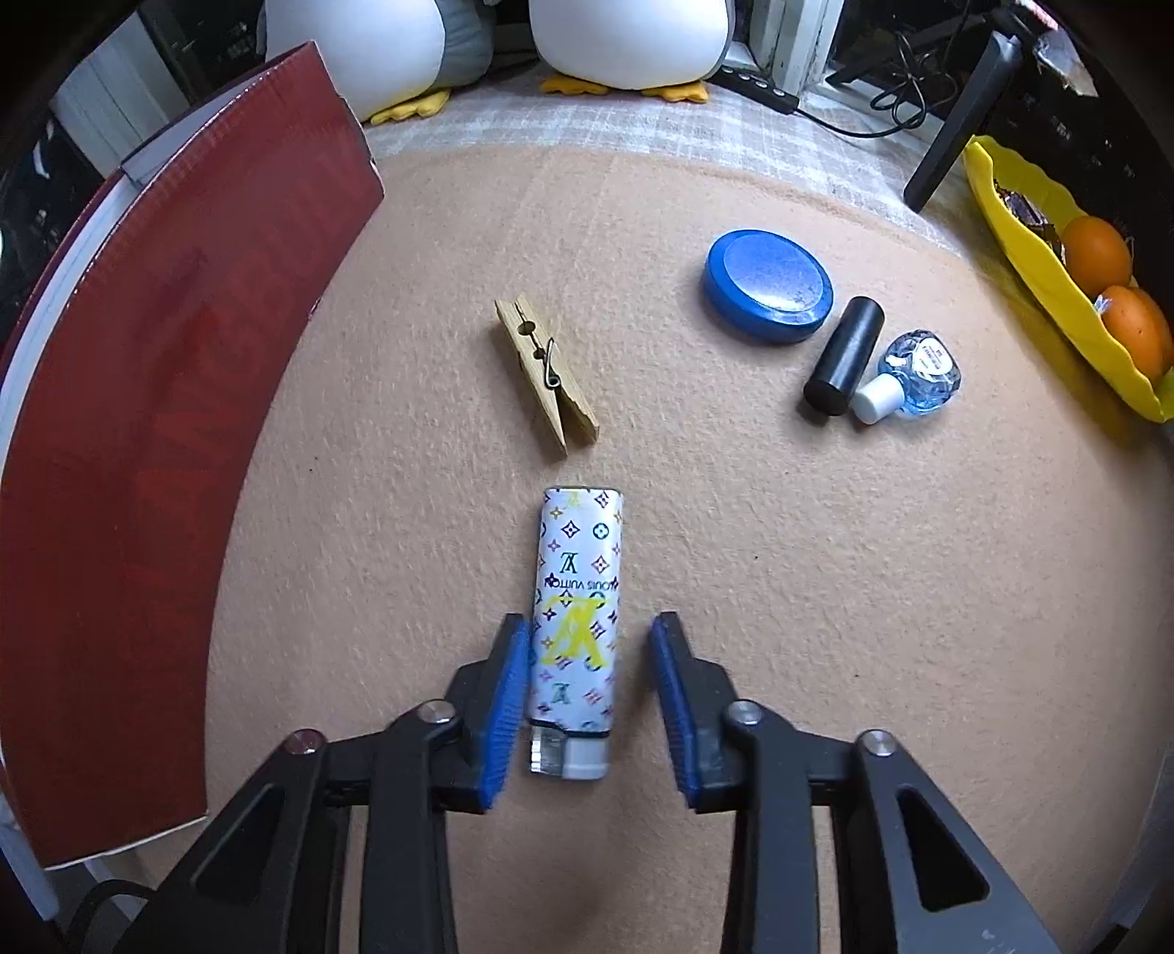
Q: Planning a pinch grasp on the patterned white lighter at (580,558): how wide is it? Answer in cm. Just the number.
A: 2.3
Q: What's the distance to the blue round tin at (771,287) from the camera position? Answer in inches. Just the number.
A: 5.4
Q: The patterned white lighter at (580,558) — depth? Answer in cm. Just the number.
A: 12.1
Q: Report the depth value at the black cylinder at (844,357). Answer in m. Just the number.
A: 0.130
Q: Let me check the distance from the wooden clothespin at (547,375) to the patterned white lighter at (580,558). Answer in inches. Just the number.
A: 2.2
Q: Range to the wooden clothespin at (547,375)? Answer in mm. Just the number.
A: 132
